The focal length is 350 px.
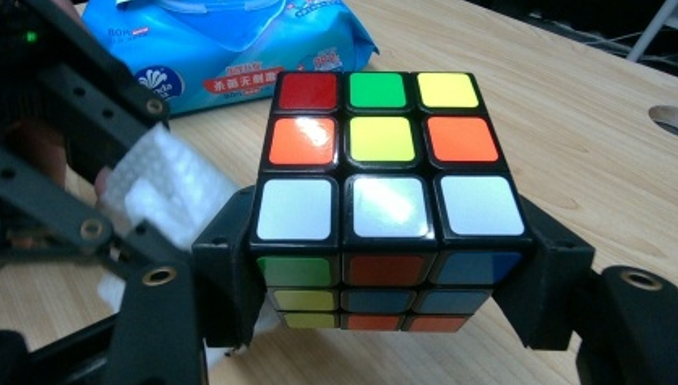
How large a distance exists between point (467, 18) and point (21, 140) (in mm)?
447

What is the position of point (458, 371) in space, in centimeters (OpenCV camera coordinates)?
(5.4, 8.1, 16.0)

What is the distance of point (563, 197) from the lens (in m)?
0.23

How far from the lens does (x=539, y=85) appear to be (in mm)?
330

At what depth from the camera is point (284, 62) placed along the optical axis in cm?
26.7

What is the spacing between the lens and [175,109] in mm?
262

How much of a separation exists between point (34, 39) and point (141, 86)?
0.094 ft

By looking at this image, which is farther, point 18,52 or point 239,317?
point 18,52

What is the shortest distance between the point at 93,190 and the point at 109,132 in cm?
14.2

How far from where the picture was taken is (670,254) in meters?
0.21

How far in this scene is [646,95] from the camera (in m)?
0.33

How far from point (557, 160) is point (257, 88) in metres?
0.23

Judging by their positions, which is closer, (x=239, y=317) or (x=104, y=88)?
(x=239, y=317)

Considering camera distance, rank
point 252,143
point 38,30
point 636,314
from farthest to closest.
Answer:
point 252,143 → point 38,30 → point 636,314

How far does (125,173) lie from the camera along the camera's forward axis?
103 millimetres

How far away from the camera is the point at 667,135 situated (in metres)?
0.29

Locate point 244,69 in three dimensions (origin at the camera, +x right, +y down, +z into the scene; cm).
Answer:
(-6.9, -9.0, 25.7)
